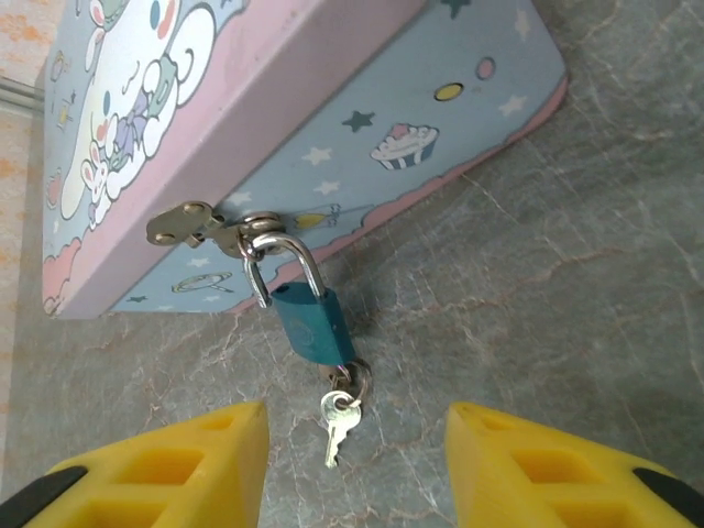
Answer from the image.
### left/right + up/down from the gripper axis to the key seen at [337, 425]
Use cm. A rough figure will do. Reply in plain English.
The in-plane displacement from the gripper axis to the key seen at [337, 425] amounts to 1 cm left and 5 cm down.

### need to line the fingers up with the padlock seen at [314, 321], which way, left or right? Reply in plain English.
In this image, the padlock seen at [314, 321] sits on the gripper's left.

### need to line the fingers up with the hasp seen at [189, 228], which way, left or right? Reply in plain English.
In this image, the hasp seen at [189, 228] sits on the gripper's left.

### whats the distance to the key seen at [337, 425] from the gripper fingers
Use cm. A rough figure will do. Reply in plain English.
The separation between the fingertips and the key seen at [337, 425] measures 6 cm.

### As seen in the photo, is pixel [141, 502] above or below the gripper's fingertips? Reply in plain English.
In the photo, pixel [141, 502] is below the gripper's fingertips.

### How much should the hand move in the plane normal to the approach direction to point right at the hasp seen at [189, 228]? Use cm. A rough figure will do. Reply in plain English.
The alignment correction needed for the hasp seen at [189, 228] in gripper coordinates is 4 cm left and 3 cm up.

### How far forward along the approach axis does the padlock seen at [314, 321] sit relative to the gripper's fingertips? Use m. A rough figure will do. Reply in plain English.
The along-axis distance from the fingertips to the padlock seen at [314, 321] works out to 0.04 m.

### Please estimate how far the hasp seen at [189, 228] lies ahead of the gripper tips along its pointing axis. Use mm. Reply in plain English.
Ignoring sideways offset, the hasp seen at [189, 228] is ahead of the fingertips along the approach axis by 33 mm.

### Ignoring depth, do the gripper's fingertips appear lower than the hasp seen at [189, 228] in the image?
Yes.

